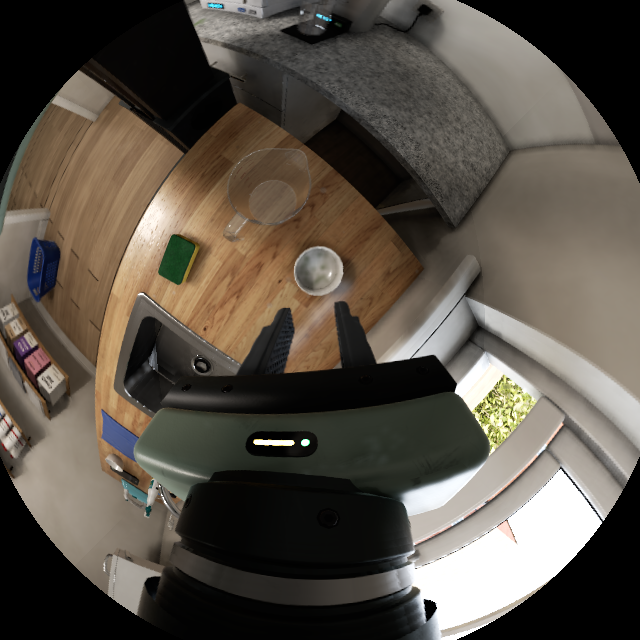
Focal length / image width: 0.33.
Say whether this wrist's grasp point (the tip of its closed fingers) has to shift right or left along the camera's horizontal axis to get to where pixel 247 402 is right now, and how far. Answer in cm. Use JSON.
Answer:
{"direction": "left", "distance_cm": 1.9}

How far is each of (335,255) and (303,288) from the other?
0.303ft

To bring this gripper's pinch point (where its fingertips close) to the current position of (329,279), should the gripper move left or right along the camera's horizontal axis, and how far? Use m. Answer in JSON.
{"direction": "right", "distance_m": 0.026}

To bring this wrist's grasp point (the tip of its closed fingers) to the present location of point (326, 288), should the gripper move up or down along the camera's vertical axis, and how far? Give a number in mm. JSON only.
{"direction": "up", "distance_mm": 64}

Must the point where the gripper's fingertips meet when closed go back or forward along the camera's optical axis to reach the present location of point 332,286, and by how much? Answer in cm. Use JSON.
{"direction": "forward", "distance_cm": 24.6}

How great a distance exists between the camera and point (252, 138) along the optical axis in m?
0.310

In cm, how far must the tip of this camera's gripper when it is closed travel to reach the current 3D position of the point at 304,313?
29.4

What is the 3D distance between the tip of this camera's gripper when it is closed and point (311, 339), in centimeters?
32.5

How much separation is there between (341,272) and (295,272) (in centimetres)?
9.3

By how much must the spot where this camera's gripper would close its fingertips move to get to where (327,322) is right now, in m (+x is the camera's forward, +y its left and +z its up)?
(0.311, -0.023, -0.009)

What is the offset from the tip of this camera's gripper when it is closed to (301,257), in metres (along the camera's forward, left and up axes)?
(0.230, 0.032, 0.125)

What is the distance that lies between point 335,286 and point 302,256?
9.2 cm

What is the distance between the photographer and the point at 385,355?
36.3 centimetres

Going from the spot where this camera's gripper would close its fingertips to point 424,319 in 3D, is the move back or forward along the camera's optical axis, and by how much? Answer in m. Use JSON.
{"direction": "forward", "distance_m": 0.154}

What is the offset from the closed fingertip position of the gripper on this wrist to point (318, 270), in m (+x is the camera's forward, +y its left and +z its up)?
(0.257, -0.002, 0.104)

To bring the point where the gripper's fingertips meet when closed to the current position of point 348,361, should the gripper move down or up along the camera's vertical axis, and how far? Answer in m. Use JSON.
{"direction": "down", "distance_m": 0.022}

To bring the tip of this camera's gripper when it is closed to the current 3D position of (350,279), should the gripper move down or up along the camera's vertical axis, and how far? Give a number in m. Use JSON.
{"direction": "up", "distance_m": 0.089}

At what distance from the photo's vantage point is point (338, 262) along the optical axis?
1.365 feet

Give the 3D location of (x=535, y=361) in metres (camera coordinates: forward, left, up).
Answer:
(0.224, -0.380, -0.073)

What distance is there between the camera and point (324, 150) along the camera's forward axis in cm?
105.1
